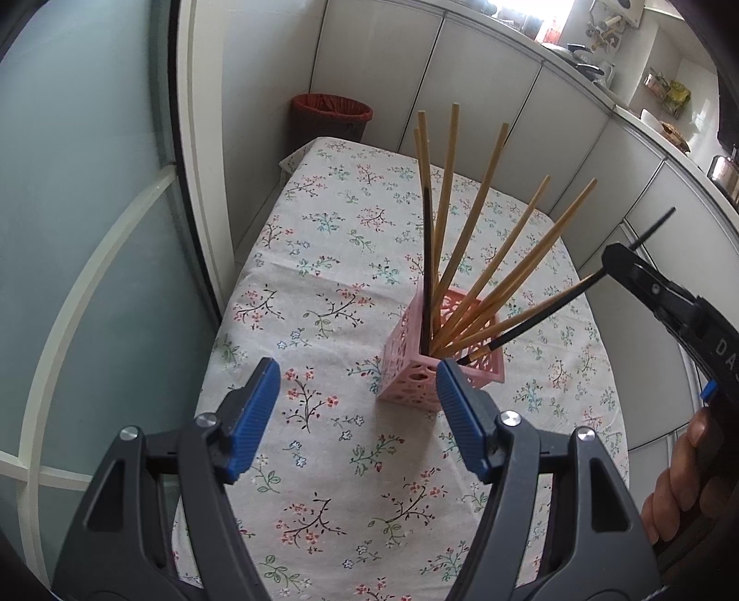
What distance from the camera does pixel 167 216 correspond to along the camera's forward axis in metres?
0.213

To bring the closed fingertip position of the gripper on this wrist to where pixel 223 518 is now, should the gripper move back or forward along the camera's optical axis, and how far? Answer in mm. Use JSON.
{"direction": "back", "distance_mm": 87}

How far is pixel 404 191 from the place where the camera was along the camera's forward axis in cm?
45.9

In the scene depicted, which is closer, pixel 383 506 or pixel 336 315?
pixel 383 506

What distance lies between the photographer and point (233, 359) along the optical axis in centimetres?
23.6

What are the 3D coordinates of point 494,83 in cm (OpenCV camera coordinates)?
(47.0, -71.4, 68.9)

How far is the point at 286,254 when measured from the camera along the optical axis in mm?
326

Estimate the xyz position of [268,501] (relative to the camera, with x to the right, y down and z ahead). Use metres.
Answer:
(-0.071, 0.166, 0.174)

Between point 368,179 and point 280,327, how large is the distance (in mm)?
305

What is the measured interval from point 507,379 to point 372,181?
1.202 ft

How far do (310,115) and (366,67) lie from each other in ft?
0.929

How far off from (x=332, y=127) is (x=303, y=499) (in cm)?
84.5

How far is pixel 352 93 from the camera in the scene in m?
0.793

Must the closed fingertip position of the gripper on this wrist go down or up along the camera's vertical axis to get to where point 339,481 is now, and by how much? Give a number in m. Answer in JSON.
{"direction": "down", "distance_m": 0.121}

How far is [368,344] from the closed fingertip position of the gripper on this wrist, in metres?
0.157

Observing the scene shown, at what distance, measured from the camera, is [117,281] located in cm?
16.0

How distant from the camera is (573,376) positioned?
0.315m

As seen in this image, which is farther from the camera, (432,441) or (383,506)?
(432,441)

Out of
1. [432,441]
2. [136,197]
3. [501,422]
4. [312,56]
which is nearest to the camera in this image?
[501,422]

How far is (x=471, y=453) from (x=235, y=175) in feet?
2.079

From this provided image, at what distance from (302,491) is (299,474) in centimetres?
1.5

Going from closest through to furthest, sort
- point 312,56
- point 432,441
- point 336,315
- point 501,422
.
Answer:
point 501,422, point 432,441, point 336,315, point 312,56

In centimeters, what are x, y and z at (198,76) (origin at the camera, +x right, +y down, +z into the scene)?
(-12.8, -17.5, 15.2)

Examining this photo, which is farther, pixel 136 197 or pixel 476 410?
pixel 136 197

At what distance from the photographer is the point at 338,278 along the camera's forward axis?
32.5cm

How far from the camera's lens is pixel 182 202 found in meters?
0.222

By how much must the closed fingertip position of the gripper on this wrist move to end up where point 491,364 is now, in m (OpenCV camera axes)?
(0.101, 0.019, 0.062)
